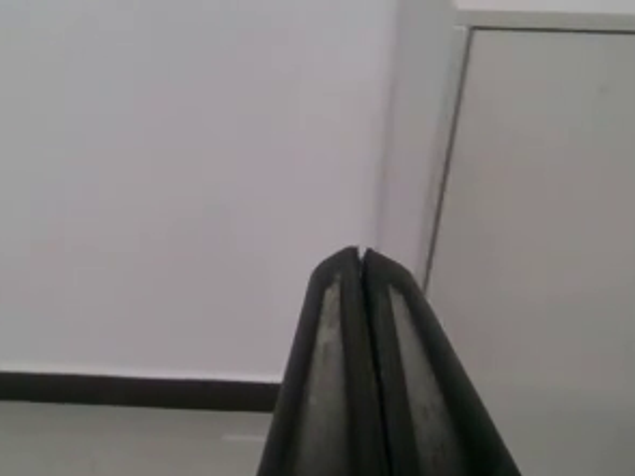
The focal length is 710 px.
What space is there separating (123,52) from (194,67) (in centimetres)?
6.3

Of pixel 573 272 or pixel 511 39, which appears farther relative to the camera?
pixel 573 272

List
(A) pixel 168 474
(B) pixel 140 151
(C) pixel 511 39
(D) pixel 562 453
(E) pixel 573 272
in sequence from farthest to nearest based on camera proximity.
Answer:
1. (A) pixel 168 474
2. (B) pixel 140 151
3. (D) pixel 562 453
4. (E) pixel 573 272
5. (C) pixel 511 39

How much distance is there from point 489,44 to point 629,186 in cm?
13.0

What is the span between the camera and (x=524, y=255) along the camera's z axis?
44.1 centimetres

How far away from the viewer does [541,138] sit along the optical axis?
15.10 inches

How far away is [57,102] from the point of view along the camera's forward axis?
67.2 centimetres

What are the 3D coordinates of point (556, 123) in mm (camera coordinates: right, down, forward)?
(125, -59, 378)

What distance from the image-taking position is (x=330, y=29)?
62.3 cm

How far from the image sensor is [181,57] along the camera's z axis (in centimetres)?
64.2

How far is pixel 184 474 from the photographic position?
0.90 m

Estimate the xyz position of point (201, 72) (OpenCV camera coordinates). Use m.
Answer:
(-0.106, -0.148, 0.651)

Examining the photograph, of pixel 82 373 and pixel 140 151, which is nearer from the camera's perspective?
pixel 140 151

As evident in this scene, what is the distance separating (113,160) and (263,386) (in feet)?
1.24

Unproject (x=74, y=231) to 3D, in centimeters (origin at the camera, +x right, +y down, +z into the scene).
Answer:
(-26.9, -0.6, 77.4)

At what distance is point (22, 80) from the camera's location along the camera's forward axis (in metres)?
0.66

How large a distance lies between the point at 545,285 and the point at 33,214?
547 millimetres

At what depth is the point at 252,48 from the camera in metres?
0.64

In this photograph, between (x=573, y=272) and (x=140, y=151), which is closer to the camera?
(x=573, y=272)

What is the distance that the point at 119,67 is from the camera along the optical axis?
25.53 inches

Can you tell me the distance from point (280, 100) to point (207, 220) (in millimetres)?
167

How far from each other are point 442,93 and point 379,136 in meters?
0.33

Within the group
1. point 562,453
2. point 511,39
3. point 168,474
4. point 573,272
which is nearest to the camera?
point 511,39
